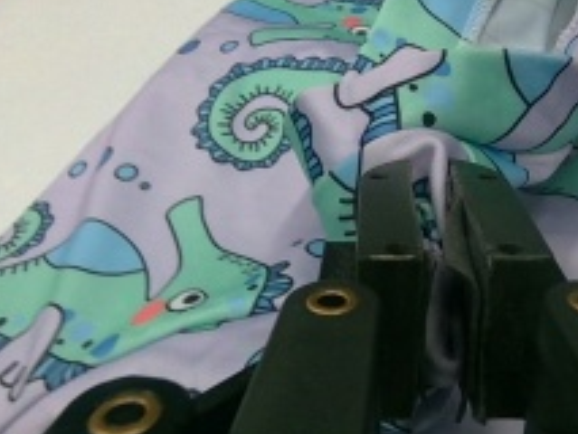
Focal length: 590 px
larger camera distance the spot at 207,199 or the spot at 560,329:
spot at 207,199
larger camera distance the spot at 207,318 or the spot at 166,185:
spot at 166,185
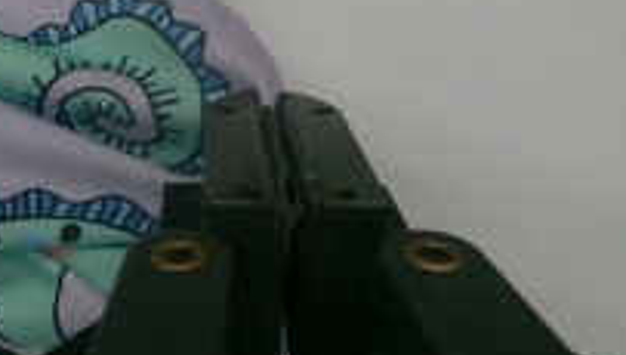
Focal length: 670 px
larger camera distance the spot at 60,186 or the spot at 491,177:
spot at 491,177
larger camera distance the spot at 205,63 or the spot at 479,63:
spot at 479,63
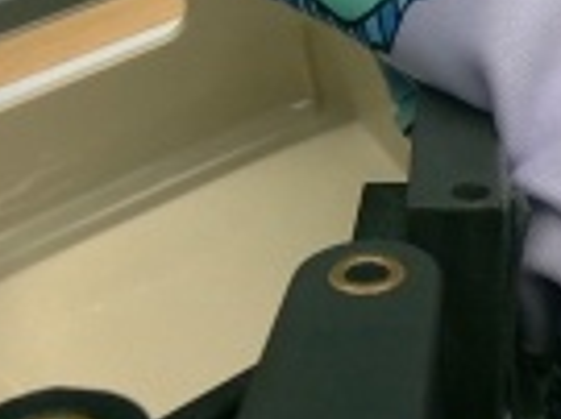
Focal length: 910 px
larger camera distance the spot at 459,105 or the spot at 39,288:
spot at 39,288
